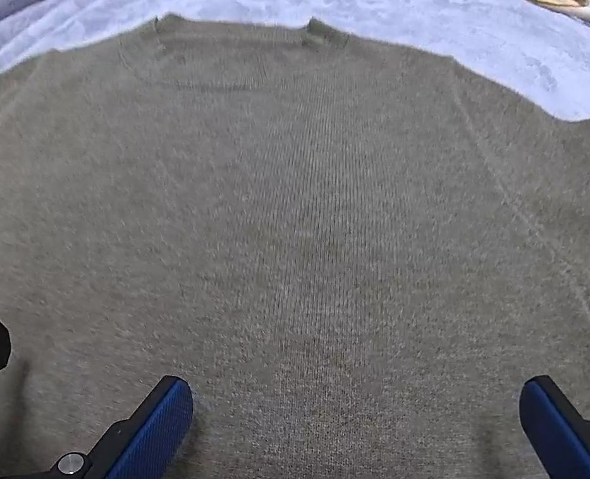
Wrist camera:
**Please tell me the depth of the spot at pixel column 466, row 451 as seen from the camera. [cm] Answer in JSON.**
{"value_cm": 11.2}

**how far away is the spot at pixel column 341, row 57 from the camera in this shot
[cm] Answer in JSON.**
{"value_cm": 24.7}

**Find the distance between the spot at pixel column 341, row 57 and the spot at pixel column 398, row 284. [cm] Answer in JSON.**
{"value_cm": 17.3}

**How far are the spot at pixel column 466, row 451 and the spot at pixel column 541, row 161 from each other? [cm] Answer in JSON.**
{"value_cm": 16.8}

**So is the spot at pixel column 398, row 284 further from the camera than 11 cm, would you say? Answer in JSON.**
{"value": true}

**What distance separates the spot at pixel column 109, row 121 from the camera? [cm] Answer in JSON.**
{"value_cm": 21.1}

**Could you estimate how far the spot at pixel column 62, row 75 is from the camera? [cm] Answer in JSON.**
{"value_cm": 23.9}

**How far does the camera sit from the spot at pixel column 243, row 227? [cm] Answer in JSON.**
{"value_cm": 16.9}

